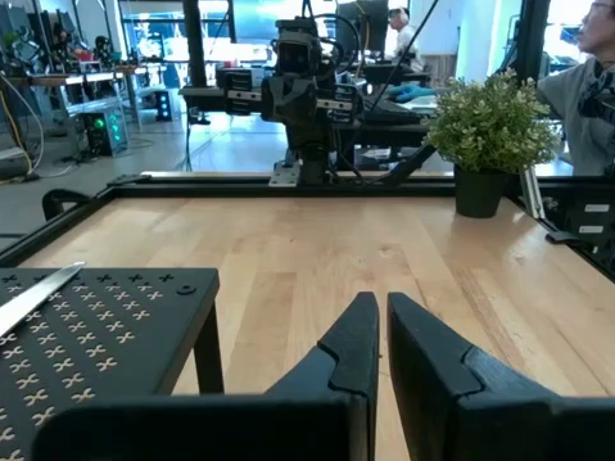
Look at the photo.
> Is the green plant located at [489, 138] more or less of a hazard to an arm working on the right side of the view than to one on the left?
More
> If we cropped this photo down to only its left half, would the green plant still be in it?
No
